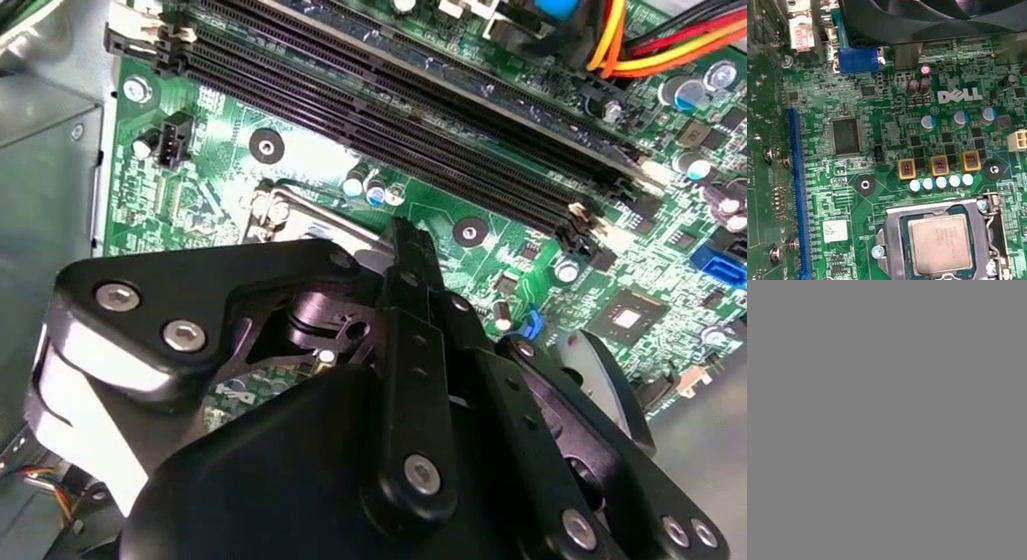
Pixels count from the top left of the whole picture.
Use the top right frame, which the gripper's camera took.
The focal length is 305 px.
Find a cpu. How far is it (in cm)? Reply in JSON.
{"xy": [941, 244], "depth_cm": 16.6}
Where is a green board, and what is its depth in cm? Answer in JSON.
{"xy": [876, 112], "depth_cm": 17.9}
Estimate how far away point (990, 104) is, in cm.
18.2
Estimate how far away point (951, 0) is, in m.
0.12
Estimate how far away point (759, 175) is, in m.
0.12
